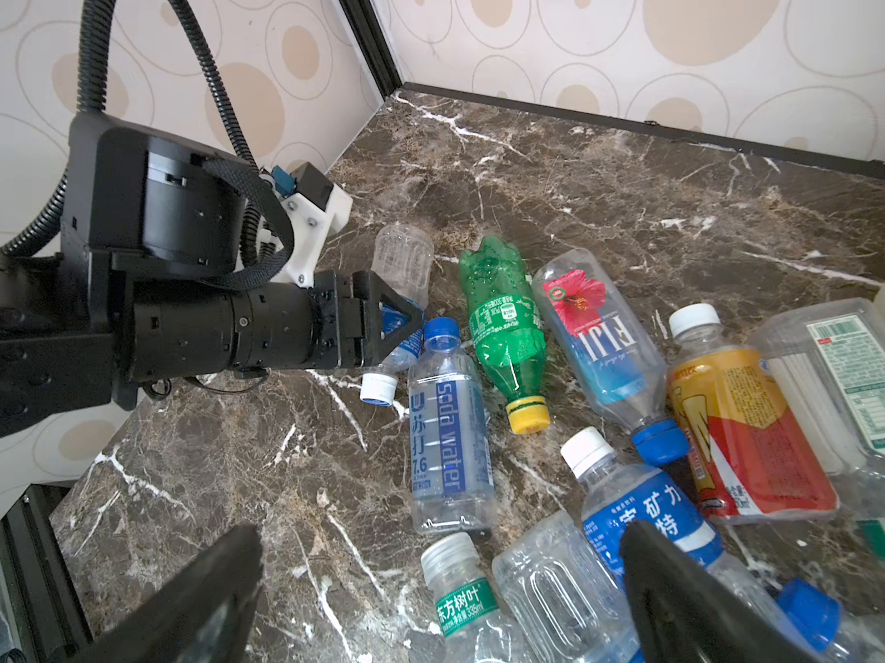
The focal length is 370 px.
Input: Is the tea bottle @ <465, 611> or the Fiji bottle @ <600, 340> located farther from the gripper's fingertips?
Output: the Fiji bottle
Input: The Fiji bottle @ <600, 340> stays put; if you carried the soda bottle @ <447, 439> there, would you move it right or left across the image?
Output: right
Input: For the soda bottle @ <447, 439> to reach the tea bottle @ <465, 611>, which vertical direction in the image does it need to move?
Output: down
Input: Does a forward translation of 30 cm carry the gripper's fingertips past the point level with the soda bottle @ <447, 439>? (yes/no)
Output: yes
